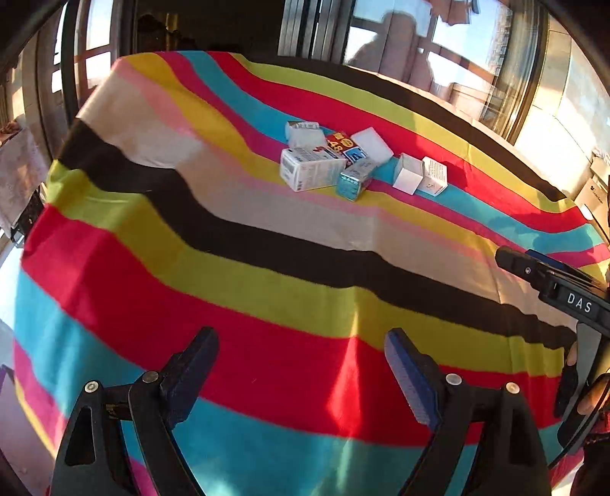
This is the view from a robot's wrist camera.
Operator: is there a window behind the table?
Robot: yes, there is
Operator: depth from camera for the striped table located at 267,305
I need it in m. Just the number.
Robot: 0.17
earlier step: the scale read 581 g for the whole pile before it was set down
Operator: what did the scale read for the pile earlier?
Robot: the scale read 581 g for the whole pile.
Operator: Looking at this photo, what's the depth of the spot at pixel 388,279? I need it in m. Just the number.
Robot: 0.19
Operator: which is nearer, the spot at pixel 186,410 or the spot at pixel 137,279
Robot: spot at pixel 186,410
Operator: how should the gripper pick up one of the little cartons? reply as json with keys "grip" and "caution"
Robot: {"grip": "close the jaws gently on two opposite sides", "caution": "don't squeeze hard or the carton may crush, and avoid knocking the ones next to it"}
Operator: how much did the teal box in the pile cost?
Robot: can't tell from the photo
